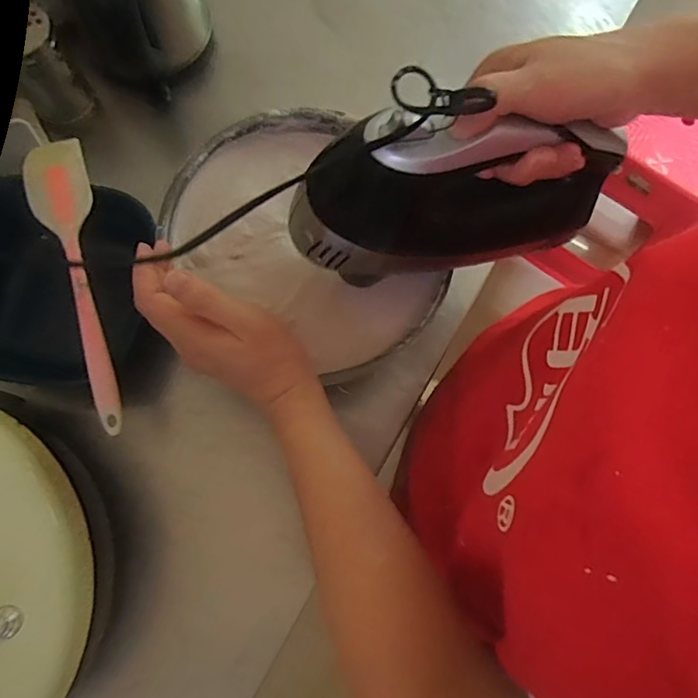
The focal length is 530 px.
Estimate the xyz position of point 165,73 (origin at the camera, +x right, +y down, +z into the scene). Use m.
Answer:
(-0.199, -0.299, 0.574)

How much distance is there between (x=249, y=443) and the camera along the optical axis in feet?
1.737

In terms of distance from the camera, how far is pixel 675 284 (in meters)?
0.212

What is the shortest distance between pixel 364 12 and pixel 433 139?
0.448 metres

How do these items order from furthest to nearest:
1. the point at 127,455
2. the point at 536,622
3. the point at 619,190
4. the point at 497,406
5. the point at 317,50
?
the point at 619,190 → the point at 317,50 → the point at 127,455 → the point at 497,406 → the point at 536,622

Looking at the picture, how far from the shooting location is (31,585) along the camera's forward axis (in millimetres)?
374

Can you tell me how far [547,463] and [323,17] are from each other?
0.613 m

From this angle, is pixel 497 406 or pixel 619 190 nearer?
pixel 497 406

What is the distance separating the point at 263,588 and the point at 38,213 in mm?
406

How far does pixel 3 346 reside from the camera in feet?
1.559

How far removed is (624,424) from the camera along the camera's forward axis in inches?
7.60

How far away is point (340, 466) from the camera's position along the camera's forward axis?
0.320m

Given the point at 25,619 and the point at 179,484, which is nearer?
the point at 25,619

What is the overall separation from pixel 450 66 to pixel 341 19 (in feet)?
0.464

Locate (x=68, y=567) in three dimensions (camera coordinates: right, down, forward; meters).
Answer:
(-0.207, 0.160, 0.389)

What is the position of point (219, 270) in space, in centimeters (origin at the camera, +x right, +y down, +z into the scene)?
(-10.5, -6.4, 42.9)

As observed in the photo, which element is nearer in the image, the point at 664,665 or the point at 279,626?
the point at 664,665

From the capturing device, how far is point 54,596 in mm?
378

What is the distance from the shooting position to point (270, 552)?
0.520m

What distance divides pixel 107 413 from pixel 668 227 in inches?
41.30

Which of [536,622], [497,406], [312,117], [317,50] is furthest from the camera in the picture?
[317,50]

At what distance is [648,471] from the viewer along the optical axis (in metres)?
0.177

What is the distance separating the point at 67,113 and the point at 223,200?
25.4cm
